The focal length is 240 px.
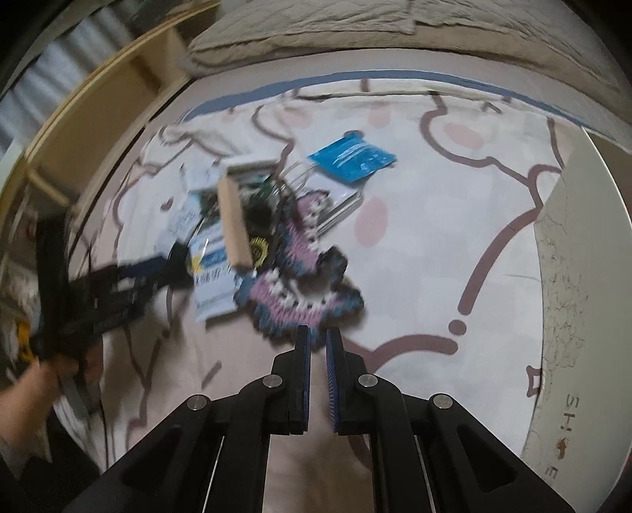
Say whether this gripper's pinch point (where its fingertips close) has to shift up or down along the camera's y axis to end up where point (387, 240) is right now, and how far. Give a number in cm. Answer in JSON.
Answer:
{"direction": "up", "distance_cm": 6.1}

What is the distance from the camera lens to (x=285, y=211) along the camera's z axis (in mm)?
198

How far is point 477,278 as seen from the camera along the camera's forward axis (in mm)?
157

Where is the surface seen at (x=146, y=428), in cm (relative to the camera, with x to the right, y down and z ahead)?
(-19.0, 17.4, 17.7)

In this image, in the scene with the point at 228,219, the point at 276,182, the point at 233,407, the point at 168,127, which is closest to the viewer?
the point at 233,407

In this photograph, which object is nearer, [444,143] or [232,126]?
[444,143]

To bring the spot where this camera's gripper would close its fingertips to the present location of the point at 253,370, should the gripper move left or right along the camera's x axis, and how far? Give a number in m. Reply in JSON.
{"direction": "left", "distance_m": 0.052}

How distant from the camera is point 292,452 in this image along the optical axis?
0.469 ft

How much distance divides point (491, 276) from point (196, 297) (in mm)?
245

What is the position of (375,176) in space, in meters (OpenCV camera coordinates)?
(0.055, -0.090, 0.216)

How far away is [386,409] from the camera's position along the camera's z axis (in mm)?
60

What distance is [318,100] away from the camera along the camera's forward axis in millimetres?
273

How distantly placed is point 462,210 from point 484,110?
167mm

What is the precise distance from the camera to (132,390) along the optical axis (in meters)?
0.203

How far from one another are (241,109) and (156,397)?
444 millimetres

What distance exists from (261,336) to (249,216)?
0.107 meters

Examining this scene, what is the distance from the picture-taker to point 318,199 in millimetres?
196

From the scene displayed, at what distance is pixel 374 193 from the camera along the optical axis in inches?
8.26

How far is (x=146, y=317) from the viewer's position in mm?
240

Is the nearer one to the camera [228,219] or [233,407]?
[233,407]

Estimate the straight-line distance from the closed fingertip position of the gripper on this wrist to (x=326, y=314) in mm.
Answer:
41

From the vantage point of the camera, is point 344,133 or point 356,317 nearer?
point 356,317

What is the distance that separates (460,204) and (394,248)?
0.252ft

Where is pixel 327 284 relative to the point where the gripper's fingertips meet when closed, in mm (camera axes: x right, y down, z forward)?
(6, -27, 46)

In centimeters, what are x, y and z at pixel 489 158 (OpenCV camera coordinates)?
(17.9, -11.9, 18.7)

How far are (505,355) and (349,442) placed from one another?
0.126 meters

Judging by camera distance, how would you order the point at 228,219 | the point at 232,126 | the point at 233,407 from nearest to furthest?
the point at 233,407
the point at 228,219
the point at 232,126
